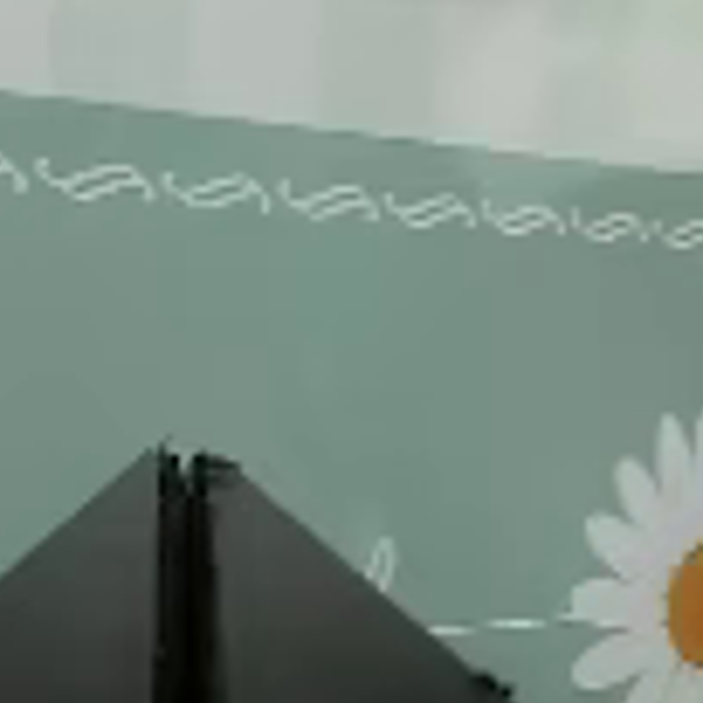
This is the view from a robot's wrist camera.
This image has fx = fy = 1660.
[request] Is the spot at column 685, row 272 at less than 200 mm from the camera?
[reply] No
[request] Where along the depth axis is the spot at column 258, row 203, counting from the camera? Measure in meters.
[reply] The spot at column 258, row 203 sits about 0.412 m away.
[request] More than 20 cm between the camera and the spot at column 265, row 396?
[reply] Yes
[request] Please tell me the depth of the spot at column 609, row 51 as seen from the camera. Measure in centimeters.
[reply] Maybe 48.6 cm.
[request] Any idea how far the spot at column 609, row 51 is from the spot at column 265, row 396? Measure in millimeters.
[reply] ~155 mm
